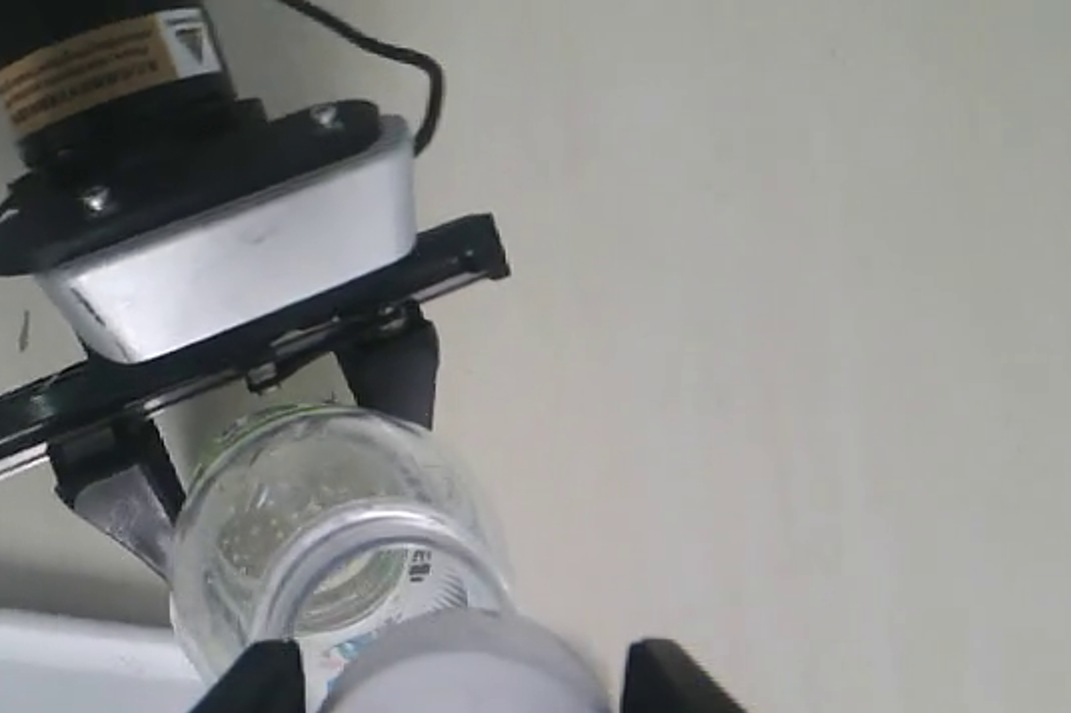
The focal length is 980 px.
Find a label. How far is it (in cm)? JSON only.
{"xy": [126, 58], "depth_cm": 22.8}
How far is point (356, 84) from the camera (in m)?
0.359
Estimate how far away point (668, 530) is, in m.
0.397
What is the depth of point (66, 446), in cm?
25.8
